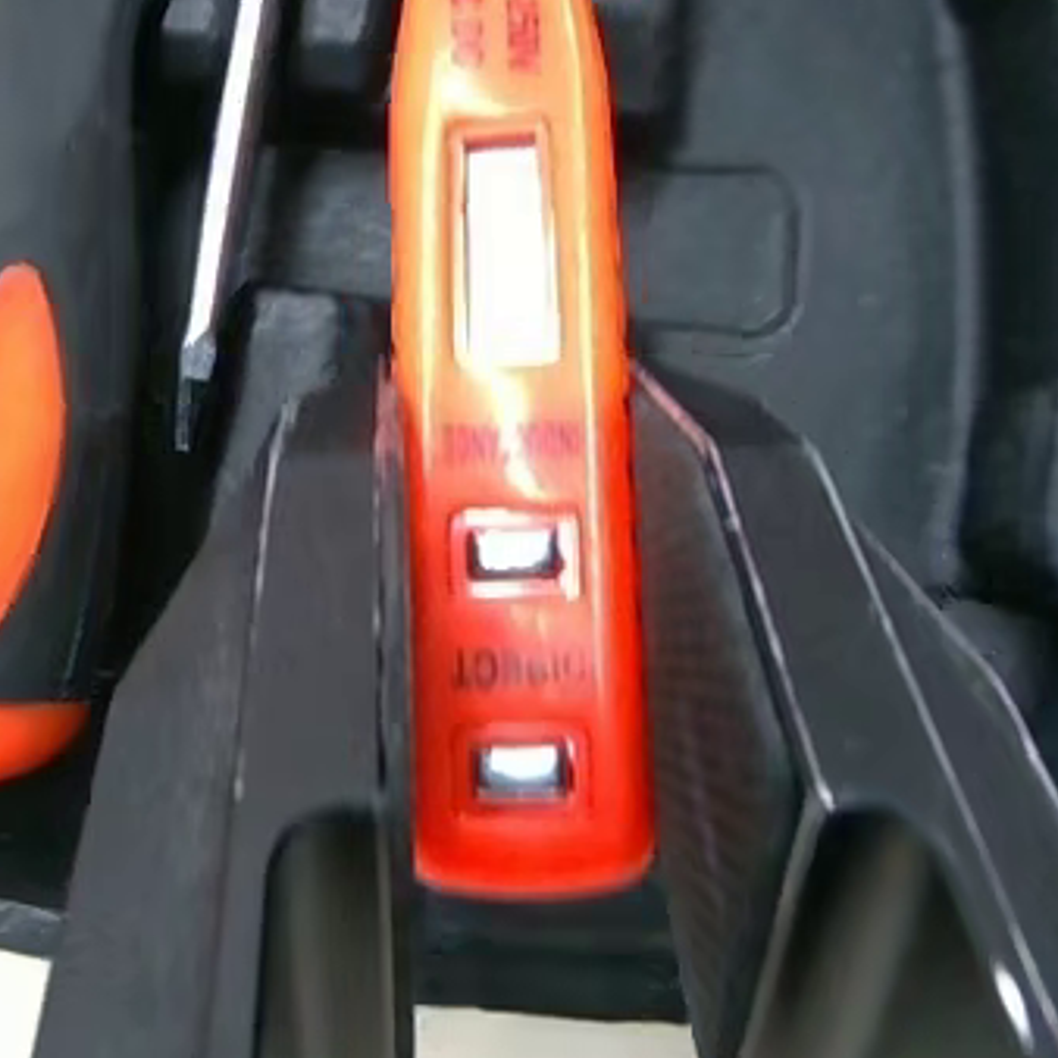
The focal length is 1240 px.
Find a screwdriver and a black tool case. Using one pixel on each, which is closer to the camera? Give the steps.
Screwdriver: pixel (508, 258), depth ≈ 9.4 cm
Black tool case: pixel (931, 70), depth ≈ 13.3 cm
Compare the depths: 9.4 < 13.3
Closer: screwdriver
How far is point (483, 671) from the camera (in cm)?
8.4
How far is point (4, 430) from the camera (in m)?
0.10
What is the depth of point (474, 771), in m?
0.08
